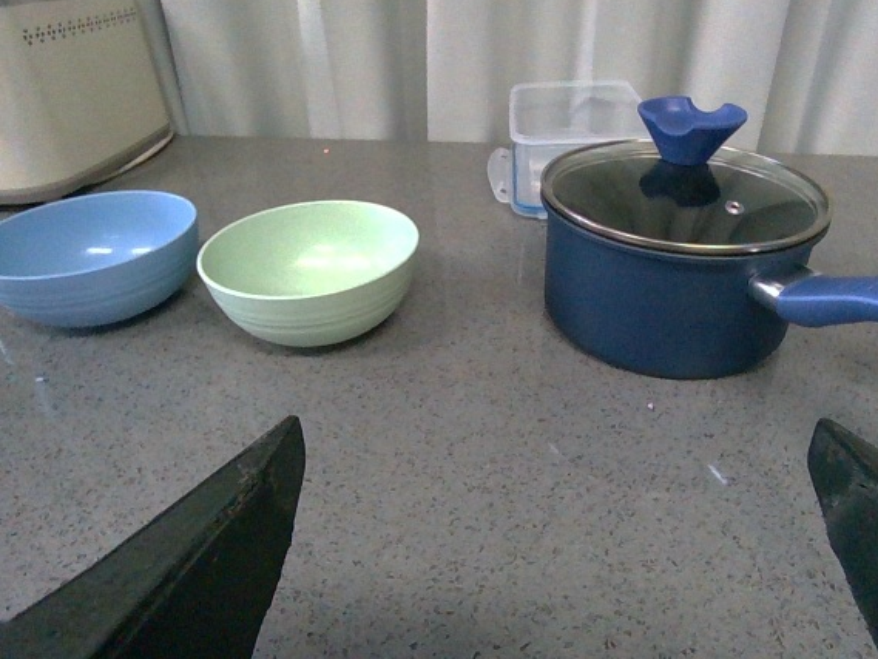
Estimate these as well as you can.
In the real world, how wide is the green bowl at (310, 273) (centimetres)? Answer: Looks like 12 cm.
